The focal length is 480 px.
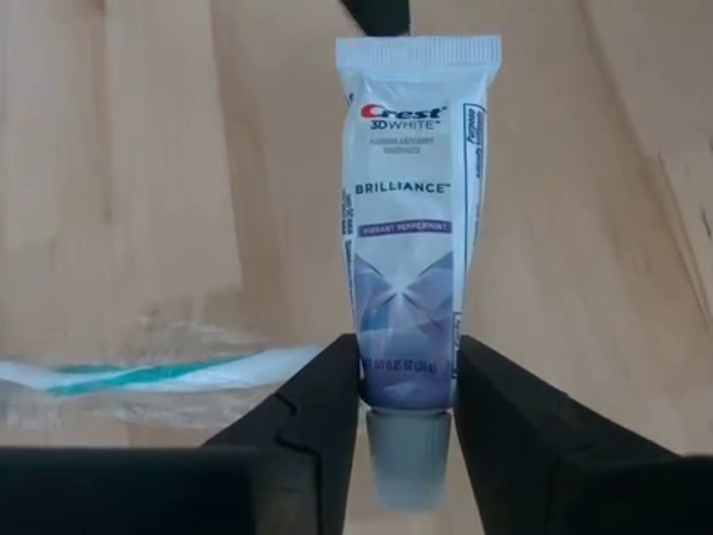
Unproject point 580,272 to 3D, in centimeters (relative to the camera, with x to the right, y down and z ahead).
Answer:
(6.9, 0.2, 14.7)

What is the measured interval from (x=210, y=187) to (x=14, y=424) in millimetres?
105

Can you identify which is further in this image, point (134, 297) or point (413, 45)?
point (134, 297)

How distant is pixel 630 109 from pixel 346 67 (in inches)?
4.24

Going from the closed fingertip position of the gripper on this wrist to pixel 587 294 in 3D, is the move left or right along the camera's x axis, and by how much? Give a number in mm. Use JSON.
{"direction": "right", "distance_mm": 57}

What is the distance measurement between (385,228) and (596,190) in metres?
0.096

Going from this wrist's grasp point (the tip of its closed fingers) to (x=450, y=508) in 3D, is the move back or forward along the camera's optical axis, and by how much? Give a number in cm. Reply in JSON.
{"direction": "forward", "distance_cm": 2.8}

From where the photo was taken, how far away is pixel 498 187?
6.22 inches

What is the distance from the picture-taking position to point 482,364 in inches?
3.44

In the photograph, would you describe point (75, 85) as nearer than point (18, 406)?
No

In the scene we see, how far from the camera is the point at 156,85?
7.50 inches

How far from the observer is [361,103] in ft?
0.324

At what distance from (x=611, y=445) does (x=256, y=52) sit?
0.179m

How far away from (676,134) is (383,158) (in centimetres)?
11.6

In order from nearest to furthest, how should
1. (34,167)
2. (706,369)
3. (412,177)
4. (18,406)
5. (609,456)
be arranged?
1. (609,456)
2. (412,177)
3. (706,369)
4. (18,406)
5. (34,167)

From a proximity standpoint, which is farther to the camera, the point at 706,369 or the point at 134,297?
the point at 134,297

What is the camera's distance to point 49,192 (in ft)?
0.613

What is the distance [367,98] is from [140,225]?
0.372 ft

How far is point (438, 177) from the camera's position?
3.62 inches

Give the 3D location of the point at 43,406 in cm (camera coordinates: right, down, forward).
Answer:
(-10.6, 4.7, 16.6)

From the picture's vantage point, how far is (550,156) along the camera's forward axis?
157 mm

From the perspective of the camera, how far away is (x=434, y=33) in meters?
0.175

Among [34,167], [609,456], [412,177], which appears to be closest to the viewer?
[609,456]

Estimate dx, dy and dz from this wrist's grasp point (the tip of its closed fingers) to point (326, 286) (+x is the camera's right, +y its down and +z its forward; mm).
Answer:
(-23, -13, 51)

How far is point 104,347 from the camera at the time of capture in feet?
0.549

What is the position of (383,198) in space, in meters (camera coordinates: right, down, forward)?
(0.005, -0.013, 0.092)

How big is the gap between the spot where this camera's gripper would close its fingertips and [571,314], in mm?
63
